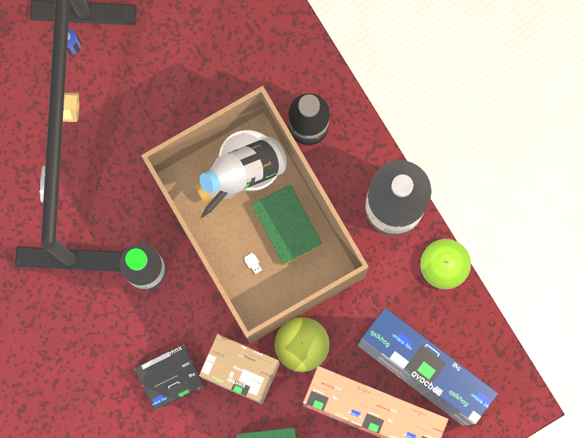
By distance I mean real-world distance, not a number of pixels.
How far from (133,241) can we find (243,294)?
0.607 feet

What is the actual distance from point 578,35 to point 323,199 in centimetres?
111.5

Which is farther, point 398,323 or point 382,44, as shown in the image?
point 382,44

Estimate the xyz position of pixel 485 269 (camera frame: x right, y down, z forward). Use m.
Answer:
(0.346, 0.091, 4.455)

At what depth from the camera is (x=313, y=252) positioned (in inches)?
146.71

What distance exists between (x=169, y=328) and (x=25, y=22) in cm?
51.5

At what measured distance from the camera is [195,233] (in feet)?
12.237

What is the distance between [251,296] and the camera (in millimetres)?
3721

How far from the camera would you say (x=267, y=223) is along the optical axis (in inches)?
145.74

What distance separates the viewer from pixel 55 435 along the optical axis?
145.90 inches

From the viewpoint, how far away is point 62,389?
371.2 centimetres

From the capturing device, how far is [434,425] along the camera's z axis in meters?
3.423

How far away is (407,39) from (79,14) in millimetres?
941

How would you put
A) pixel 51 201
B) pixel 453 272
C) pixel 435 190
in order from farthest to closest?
pixel 435 190 > pixel 453 272 > pixel 51 201

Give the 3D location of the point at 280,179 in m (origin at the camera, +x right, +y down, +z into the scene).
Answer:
(-0.018, -0.059, 3.737)

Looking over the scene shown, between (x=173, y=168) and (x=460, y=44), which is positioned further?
(x=460, y=44)

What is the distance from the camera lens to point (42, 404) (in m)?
3.710

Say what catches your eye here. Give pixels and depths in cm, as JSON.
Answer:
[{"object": "nut", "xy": [71, 107], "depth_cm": 351.4}]
